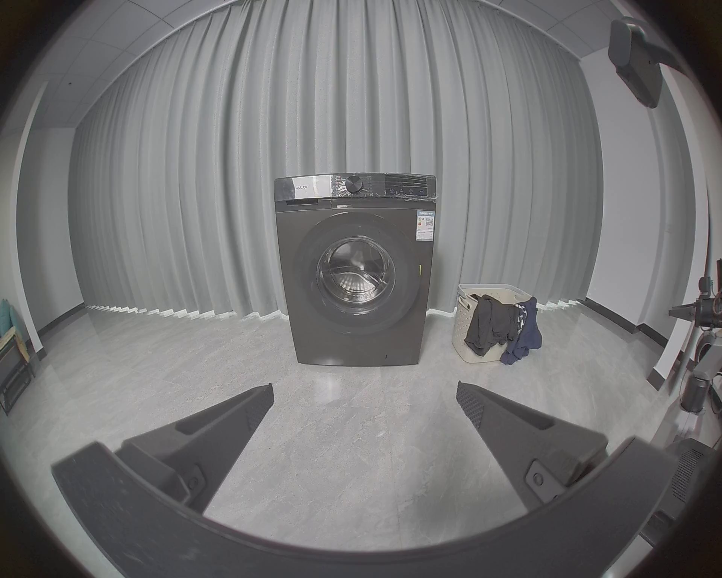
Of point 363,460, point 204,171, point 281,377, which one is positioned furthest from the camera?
point 204,171

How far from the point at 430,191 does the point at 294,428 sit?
97.7cm

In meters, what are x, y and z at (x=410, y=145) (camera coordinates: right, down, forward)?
(0.312, -0.905, 1.048)

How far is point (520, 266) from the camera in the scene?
1258mm

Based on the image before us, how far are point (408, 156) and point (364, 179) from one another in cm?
69.4

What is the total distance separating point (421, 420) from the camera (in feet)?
2.047

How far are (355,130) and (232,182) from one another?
33.90 inches

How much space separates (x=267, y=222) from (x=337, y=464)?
51.61 inches

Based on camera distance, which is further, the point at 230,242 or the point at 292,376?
the point at 230,242

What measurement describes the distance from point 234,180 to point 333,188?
93.0 cm

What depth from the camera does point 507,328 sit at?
28.68 inches

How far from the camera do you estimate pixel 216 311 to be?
1.329 m

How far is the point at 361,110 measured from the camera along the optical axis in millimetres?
917

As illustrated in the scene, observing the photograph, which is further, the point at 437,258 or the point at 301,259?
the point at 437,258

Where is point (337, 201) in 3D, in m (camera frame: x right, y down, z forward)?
(-0.081, -0.301, 0.645)

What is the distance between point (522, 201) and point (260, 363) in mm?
2023

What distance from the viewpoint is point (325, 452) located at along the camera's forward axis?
0.519m

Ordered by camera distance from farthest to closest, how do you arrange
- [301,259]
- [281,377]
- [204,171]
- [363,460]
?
[204,171], [281,377], [301,259], [363,460]

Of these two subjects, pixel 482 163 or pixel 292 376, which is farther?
pixel 482 163

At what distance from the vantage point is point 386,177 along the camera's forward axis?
0.619 meters

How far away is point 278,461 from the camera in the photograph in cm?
47.0

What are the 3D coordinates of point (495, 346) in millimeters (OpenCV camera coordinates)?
(662, 285, 822)

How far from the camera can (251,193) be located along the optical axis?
109.7 cm
